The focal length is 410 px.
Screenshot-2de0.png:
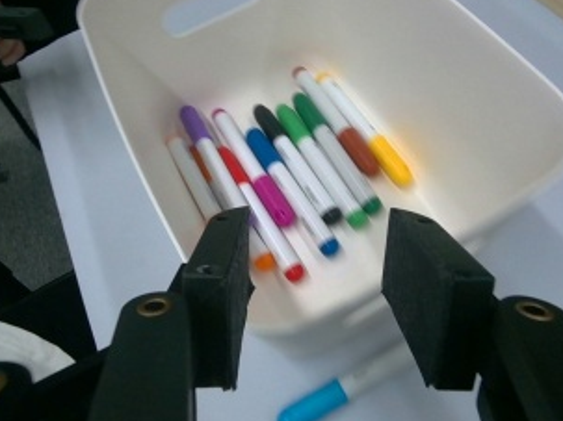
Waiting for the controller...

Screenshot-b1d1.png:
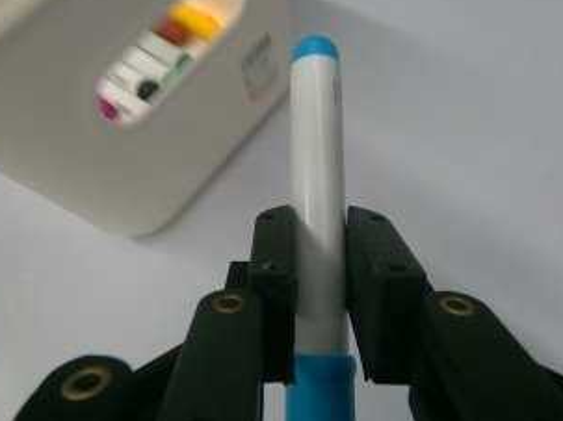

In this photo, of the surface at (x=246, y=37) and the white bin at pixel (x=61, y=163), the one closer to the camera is the white bin at pixel (x=61, y=163).
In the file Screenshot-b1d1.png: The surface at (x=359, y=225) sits 4 inches from the camera.
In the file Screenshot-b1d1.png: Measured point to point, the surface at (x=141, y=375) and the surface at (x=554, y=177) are 9 inches apart.
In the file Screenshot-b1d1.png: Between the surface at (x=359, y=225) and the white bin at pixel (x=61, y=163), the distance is 5 inches.
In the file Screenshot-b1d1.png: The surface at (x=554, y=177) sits 8 inches from the camera.
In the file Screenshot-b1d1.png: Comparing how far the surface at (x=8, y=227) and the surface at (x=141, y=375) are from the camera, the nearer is the surface at (x=141, y=375).
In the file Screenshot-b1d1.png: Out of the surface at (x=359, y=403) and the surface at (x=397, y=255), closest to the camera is the surface at (x=397, y=255).
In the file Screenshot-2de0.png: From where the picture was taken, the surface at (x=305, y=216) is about 12 inches away.
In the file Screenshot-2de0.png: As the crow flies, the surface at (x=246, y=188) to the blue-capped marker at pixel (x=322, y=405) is 6 inches.
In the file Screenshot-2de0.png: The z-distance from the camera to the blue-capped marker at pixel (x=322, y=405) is 10 inches.
